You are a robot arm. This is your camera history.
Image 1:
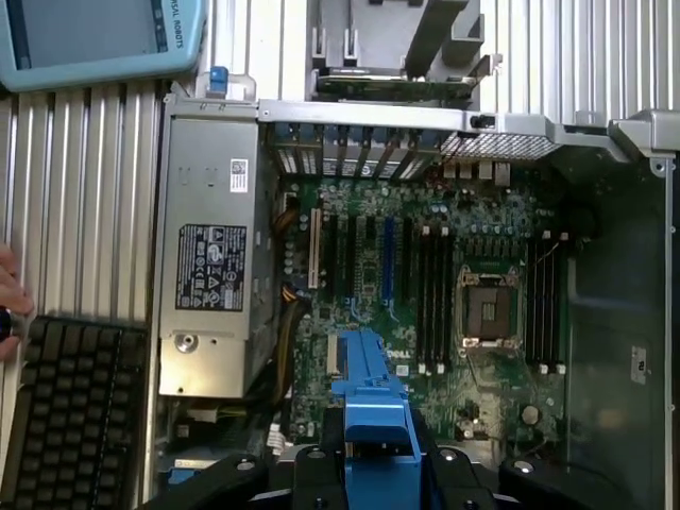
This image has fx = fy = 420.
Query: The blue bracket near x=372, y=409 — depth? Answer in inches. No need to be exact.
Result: 4
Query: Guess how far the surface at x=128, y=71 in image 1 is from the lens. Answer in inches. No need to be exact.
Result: 18
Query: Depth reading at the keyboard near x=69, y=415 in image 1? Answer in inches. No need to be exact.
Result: 17
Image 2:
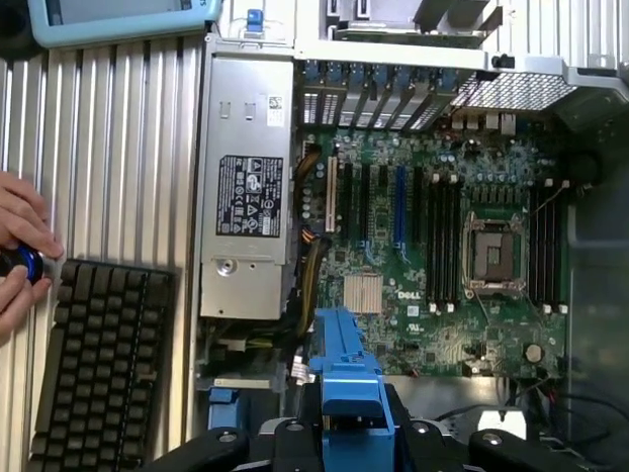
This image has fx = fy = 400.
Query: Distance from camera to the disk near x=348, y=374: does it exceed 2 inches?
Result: yes
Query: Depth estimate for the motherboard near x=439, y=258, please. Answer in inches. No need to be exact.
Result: 18
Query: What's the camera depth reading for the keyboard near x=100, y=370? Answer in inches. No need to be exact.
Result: 17
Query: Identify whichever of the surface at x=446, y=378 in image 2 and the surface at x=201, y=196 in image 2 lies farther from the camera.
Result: surface at x=446, y=378 in image 2
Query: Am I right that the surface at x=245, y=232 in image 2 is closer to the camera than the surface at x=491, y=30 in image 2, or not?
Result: yes
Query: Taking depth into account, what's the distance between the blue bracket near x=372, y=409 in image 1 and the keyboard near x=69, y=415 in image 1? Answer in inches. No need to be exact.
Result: 18
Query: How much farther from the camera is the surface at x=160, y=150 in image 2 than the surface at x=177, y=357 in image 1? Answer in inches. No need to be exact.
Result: 7
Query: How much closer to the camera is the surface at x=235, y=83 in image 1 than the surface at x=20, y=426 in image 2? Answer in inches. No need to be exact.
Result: 5
